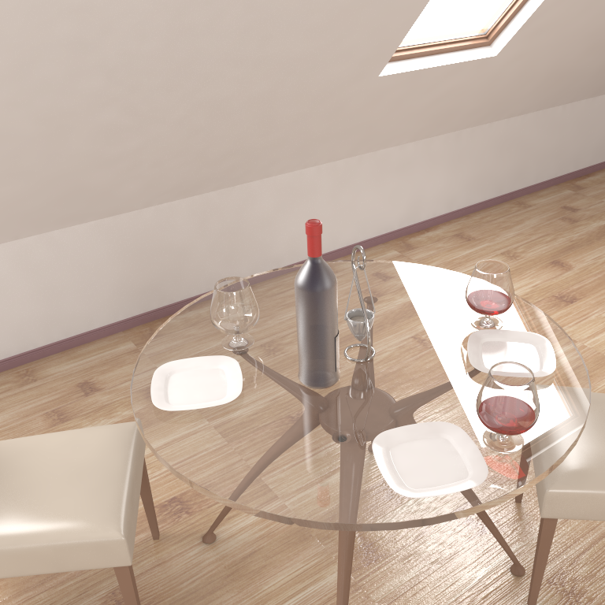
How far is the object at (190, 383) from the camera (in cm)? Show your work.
Edges: (150, 389), (242, 376)
True span: about 23.5 cm
Span in pixels = sqrt((242 - 150)^2 + (389 - 376)^2) = 93 px
Focal length: about 700 px
Depth = focal length * true span / span in pixels = 700 * 23.5 / 93 = 176.9 cm
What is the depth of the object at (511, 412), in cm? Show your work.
Edges: (507, 361), (507, 451)
True span: about 19.8 cm
Span in pixels = 451 - 361 = 90 px
Depth = focal length * true span / span in pixels = 700 * 19.8 / 90 = 154.0 cm
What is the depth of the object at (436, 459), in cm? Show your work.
Edges: (375, 460), (484, 460)
True span: about 23.6 cm
Span in pixels = 484 - 375 = 109 px
Depth = focal length * true span / span in pixels = 700 * 23.6 / 109 = 151.6 cm
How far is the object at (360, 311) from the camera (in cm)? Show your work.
Edges: (360, 245), (359, 362)
True span: about 30.5 cm
Span in pixels = sqrt((360 - 359)^2 + (362 - 245)^2) = 117 px
Depth = focal length * true span / span in pixels = 700 * 30.5 / 117 = 182.5 cm
